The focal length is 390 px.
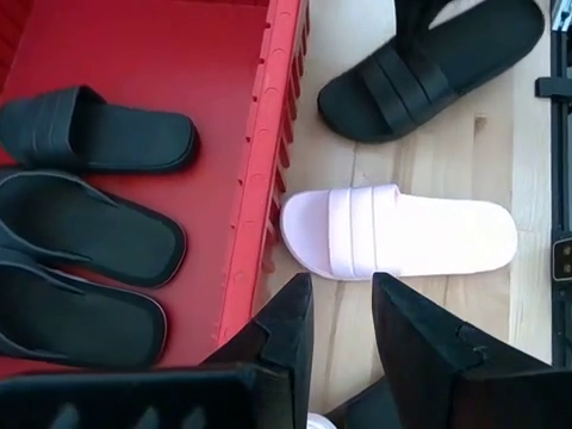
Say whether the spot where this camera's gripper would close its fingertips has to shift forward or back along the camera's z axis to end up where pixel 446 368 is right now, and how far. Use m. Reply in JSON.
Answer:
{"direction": "back", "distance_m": 0.049}

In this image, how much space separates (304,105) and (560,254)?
0.340 m

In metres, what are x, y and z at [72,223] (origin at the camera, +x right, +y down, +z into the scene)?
(-0.242, 0.010, 0.449)

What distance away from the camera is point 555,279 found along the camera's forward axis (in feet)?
1.293

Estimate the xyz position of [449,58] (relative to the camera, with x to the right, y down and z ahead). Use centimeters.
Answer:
(18.7, -17.7, 42.9)

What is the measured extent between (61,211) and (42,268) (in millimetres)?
69

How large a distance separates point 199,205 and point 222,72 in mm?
175

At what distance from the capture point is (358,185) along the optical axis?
1.500 ft

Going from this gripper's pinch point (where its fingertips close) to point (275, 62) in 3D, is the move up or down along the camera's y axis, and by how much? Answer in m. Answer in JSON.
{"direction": "up", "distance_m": 0.129}

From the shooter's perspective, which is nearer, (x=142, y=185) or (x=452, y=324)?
(x=452, y=324)

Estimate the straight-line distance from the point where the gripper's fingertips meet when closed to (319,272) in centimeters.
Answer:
31.0

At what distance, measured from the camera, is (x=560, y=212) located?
1.389ft

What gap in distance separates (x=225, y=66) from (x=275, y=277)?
0.274m

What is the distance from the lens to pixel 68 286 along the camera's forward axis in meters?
0.422

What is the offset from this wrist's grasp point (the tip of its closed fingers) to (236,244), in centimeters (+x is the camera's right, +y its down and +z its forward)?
(-4.6, -0.1, 13.1)

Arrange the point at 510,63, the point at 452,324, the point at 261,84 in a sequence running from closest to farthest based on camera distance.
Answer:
the point at 452,324 → the point at 261,84 → the point at 510,63

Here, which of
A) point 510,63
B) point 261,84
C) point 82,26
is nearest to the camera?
point 261,84

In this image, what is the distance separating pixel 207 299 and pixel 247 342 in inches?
15.16

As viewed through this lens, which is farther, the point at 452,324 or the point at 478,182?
the point at 478,182

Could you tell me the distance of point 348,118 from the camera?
454 mm

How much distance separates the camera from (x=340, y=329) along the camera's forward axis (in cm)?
41.4

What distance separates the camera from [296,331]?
7.0 cm

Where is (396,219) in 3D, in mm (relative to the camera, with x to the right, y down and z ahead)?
(110, 5, 377)

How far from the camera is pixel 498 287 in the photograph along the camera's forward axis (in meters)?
0.407

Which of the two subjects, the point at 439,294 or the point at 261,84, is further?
the point at 439,294

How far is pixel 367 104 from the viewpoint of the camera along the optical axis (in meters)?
0.450
